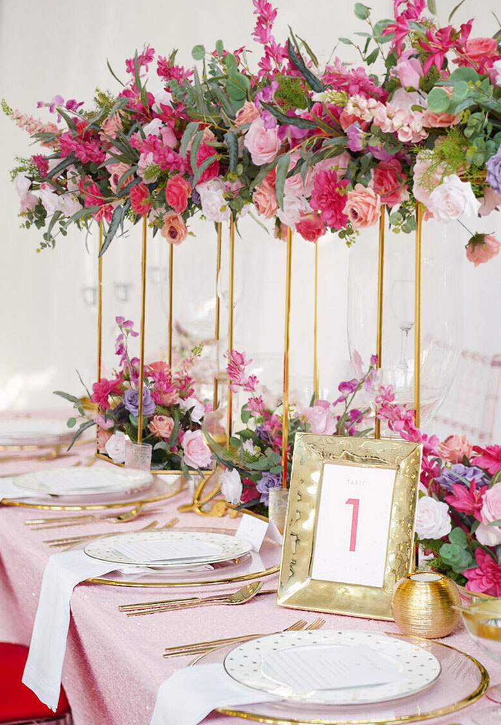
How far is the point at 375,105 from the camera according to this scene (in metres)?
1.26

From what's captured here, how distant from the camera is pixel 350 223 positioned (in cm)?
148

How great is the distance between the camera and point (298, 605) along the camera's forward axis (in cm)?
133

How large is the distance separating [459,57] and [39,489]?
1.22 metres

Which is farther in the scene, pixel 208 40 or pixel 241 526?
pixel 208 40

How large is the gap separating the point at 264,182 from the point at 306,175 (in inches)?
6.9

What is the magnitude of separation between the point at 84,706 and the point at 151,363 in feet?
3.51

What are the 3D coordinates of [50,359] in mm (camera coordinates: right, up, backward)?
(-1241, 20, -6235)

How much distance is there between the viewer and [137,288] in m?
6.21

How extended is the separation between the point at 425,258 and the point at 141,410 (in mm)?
899

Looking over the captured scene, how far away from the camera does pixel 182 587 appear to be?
1.45 metres

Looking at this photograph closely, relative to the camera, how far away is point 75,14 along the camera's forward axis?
6.04 meters

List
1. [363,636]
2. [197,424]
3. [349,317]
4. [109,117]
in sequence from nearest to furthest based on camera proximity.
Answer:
[363,636]
[349,317]
[109,117]
[197,424]

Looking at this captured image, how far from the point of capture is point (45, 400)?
6227 mm

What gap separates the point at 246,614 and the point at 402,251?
657 mm

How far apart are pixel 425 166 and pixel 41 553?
861 millimetres

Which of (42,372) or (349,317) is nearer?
(349,317)

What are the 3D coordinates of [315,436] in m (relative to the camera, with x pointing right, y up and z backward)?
(0.09, -0.10, -1.42)

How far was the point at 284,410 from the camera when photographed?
171 centimetres

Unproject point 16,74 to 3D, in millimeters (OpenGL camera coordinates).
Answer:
(-1407, 1729, -6075)

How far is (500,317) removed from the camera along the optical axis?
15.6 feet

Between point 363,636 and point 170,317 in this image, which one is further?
point 170,317

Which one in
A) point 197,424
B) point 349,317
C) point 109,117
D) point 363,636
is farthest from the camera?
point 197,424
